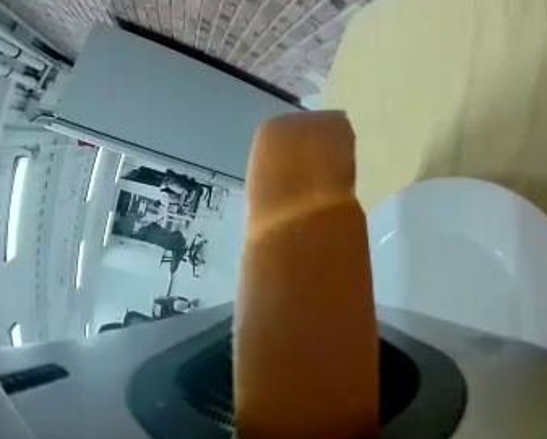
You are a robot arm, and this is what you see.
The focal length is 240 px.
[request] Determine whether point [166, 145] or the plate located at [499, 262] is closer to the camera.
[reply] plate located at [499, 262]
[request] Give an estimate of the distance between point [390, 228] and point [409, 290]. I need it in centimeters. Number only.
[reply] 4.2
